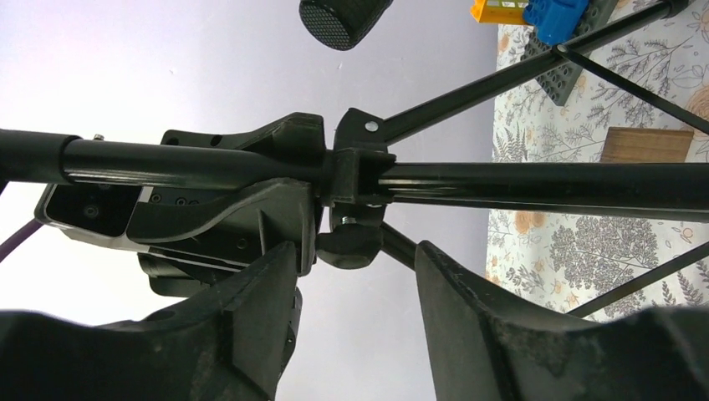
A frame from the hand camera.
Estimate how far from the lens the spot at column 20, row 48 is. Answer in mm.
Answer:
626
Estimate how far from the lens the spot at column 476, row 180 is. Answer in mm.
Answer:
137
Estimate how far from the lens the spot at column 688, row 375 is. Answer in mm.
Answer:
31
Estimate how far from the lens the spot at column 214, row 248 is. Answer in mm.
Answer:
197
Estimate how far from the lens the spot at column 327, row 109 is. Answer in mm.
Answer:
669
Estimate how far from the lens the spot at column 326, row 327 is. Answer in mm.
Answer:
693
